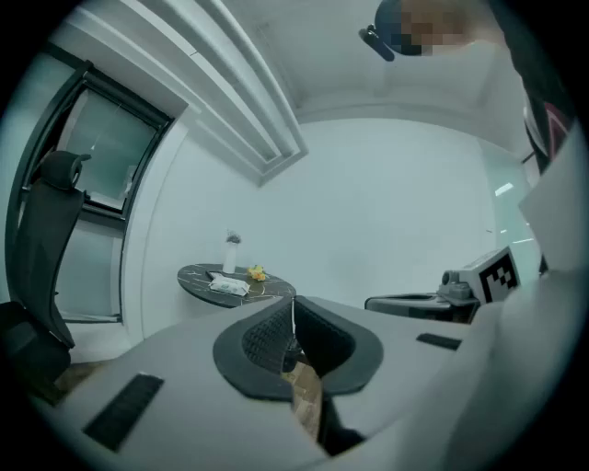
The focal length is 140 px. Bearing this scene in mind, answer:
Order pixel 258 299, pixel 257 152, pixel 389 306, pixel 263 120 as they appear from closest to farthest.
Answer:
pixel 389 306, pixel 258 299, pixel 263 120, pixel 257 152

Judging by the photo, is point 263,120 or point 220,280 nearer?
point 220,280

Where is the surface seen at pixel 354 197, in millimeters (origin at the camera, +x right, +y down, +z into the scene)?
(517, -297, 1090)

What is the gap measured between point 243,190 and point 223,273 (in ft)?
2.804

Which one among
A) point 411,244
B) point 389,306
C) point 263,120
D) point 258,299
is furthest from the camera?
point 263,120

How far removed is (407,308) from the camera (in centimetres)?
10.8

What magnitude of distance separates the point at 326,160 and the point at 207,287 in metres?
1.429

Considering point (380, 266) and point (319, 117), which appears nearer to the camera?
point (380, 266)

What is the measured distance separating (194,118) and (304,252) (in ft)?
4.494

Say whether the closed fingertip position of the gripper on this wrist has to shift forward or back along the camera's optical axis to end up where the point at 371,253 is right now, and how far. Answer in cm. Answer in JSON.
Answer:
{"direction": "forward", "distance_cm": 84.5}

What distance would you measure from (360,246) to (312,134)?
4.475ft

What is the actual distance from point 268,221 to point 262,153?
34.17 inches

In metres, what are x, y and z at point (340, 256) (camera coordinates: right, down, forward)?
(0.374, 0.186, 1.044)

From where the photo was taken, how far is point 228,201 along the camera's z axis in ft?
4.001

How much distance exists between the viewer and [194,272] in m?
0.774

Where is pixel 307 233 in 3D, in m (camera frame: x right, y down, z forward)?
(0.127, 0.006, 1.199)

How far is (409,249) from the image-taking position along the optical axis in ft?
2.761

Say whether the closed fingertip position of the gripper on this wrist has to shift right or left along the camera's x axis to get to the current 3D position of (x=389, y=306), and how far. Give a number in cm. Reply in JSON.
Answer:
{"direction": "right", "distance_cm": 9.9}

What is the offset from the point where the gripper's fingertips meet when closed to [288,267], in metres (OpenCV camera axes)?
(-0.050, 0.256, 1.099)

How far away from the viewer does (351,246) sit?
1029mm

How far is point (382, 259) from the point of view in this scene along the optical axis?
0.912 m

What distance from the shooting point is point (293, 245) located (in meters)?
1.235

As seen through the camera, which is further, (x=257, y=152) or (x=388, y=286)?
(x=257, y=152)

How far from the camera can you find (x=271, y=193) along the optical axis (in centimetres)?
147.2

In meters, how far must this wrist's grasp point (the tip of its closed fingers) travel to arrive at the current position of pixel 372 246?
1.038

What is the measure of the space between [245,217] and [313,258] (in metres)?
0.839

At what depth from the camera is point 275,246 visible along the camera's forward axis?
1.309 meters
